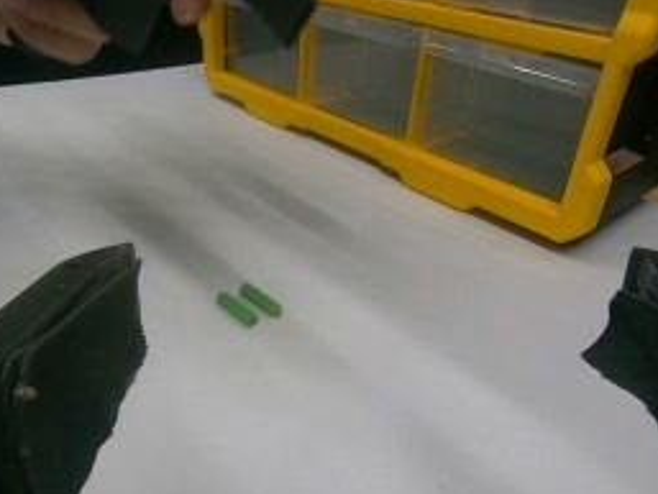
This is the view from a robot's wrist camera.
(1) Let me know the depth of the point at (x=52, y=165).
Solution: About 38.3 cm from the camera.
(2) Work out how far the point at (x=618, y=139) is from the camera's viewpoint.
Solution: 30.6 cm.
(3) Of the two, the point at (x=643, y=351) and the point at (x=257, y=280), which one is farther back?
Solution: The point at (x=257, y=280) is further away.
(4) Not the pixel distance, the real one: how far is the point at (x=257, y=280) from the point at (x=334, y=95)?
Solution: I get 21.2 cm.
